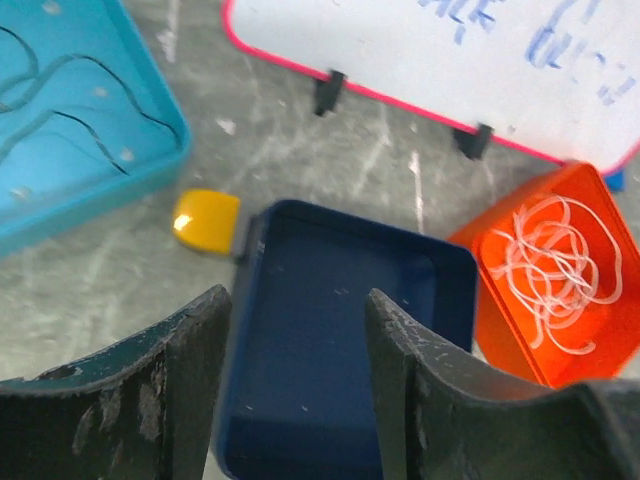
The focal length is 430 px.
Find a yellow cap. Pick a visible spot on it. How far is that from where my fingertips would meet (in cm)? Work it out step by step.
Where the fingertips would meet: at (296, 293), depth ≈ 14.9 cm
Yellow cap: at (207, 207), depth ≈ 30.8 cm
Forward = object depth − fingertip depth = 30.8 − 14.9 = 15.9 cm
Right of the fingertips ≈ -7.0 cm
Down from the fingertips ≈ -4.3 cm
Total distance = √(forward² + right² + down²) = √(15.9² + (-7.0)² + (-4.3)²) = 17.9 cm
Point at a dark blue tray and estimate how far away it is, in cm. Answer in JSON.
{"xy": [295, 425], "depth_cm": 33.1}
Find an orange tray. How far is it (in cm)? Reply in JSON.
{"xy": [619, 324], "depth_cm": 45.2}
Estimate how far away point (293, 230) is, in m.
0.352
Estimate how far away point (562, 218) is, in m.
0.455
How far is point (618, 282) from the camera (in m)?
0.442
